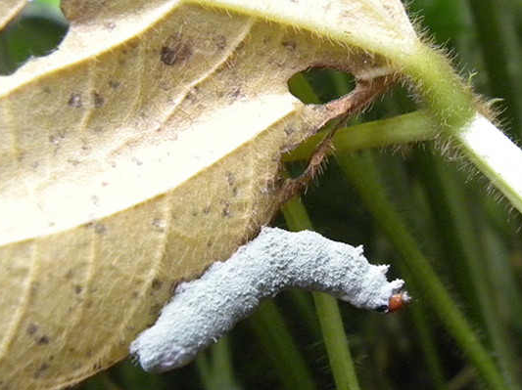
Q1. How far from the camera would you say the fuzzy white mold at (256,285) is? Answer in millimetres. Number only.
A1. 95

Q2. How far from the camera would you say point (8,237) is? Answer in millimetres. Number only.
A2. 91

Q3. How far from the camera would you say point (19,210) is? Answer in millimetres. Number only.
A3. 91

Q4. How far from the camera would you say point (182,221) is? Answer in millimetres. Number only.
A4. 95

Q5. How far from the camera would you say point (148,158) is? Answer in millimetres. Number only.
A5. 95

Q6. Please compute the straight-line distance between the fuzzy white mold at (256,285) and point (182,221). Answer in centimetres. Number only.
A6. 0.9

